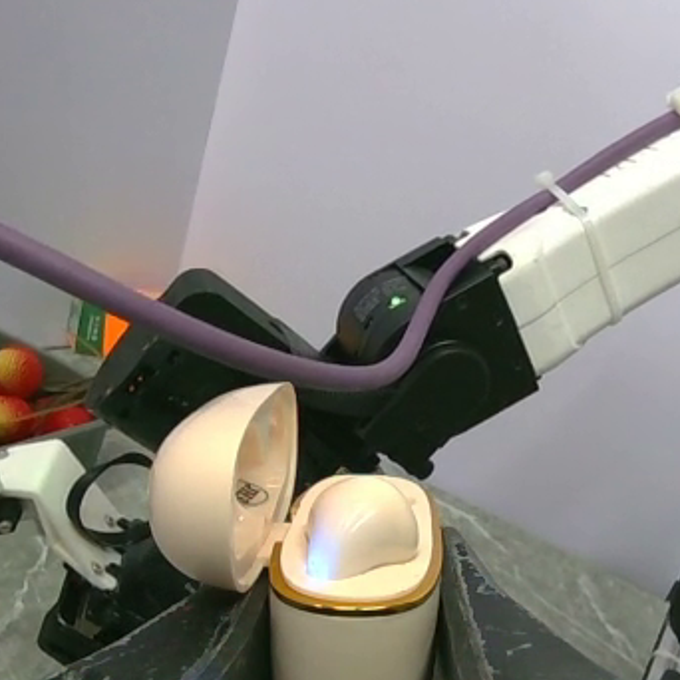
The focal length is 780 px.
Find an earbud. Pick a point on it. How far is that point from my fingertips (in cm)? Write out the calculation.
Where the fingertips would meet: pixel (370, 541), depth ≈ 14.9 cm
Earbud: pixel (360, 527), depth ≈ 10.0 cm
Forward = object depth − fingertip depth = 10.0 − 14.9 = -4.9 cm
Right of the fingertips ≈ 0.1 cm
Down from the fingertips ≈ -0.7 cm
Total distance = √(forward² + right² + down²) = √((-4.9)² + 0.1² + (-0.7)²) = 5.0 cm
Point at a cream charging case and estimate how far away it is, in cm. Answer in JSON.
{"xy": [352, 567], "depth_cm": 9.8}
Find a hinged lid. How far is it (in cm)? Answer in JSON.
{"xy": [225, 468], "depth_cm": 9.7}
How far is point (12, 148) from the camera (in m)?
0.763
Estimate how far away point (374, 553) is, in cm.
10.0
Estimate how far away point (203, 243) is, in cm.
98.4
